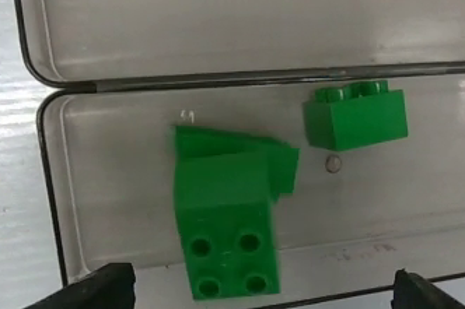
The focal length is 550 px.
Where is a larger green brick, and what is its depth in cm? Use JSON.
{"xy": [228, 223], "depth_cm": 17.3}
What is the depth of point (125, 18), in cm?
21.2
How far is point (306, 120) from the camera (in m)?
0.238
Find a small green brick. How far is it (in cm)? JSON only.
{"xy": [355, 115], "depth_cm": 21.3}
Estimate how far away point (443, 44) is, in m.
0.253
